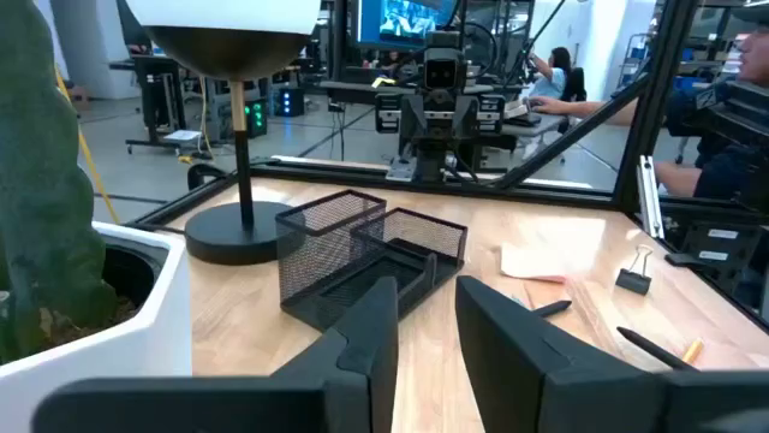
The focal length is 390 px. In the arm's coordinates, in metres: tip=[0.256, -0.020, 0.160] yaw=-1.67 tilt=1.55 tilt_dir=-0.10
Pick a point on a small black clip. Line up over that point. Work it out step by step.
Small black clip: at (633, 282)
Spot straight below the gripper: below the image
Gap right in the image ≈ 0.287 m
Gap up in the image ≈ 0.301 m
Image right, in the arm's axes = (cos(yaw), sin(yaw)) = (cos(-1.67), sin(-1.67)) = (-0.099, -0.995)
Image up, in the arm's axes = (-sin(yaw), cos(yaw)) = (0.995, -0.099)
Move = gap right × image right + gap up × image up = 0.287 × (-0.099, -0.995) + 0.301 × (0.995, -0.099) = (0.271, -0.315) m
Goal = tip + move = (0.256, -0.020) + (0.271, -0.315) = (0.527, -0.335) m
Length of the move = √(0.271² + (-0.315)²) = 0.416 m
Lined up to begin with (within 0.02 m)? 0.416 ≥ 0.02, so no
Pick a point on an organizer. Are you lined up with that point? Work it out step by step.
Organizer: at (356, 244)
Spot straight below the gripper: below the image
Gap right in the image ≈ -0.037 m
Gap up in the image ≈ 0.286 m
Image right, in the arm's axes = (cos(yaw), sin(yaw)) = (cos(-1.67), sin(-1.67)) = (-0.099, -0.995)
Image up, in the arm's axes = (-sin(yaw), cos(yaw)) = (0.995, -0.099)
Move = gap right × image right + gap up × image up = -0.037 × (-0.099, -0.995) + 0.286 × (0.995, -0.099) = (0.288, 0.009) m
Goal = tip + move = (0.256, -0.020) + (0.288, 0.009) = (0.544, -0.011) m
Length of the move = √(0.288² + 0.009²) = 0.288 m
Lined up (within 0.02 m)? 0.288 ≥ 0.02, so no
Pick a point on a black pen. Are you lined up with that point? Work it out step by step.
Black pen: at (653, 349)
Spot straight below the gripper: below the image
Gap right in the image ≈ 0.231 m
Gap up in the image ≈ 0.178 m
Image right, in the arm's axes = (cos(yaw), sin(yaw)) = (cos(-1.67), sin(-1.67)) = (-0.099, -0.995)
Image up, in the arm's axes = (-sin(yaw), cos(yaw)) = (0.995, -0.099)
Move = gap right × image right + gap up × image up = 0.231 × (-0.099, -0.995) + 0.178 × (0.995, -0.099) = (0.154, -0.247) m
Goal = tip + move = (0.256, -0.020) + (0.154, -0.247) = (0.410, -0.267) m
Length of the move = √(0.154² + (-0.247)²) = 0.291 m
Lined up (within 0.02 m)? 0.291 ≥ 0.02, so no
